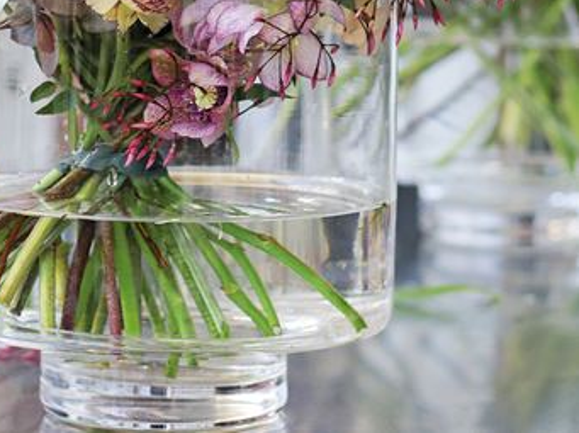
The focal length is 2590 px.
Let's figure out how wide the thin green stalk seen at [297, 270] is.
roughly 0.6 centimeters
If you measured the vase base seen at [163, 394] with a tape, what would you get along its longest side?
roughly 10.9 centimeters
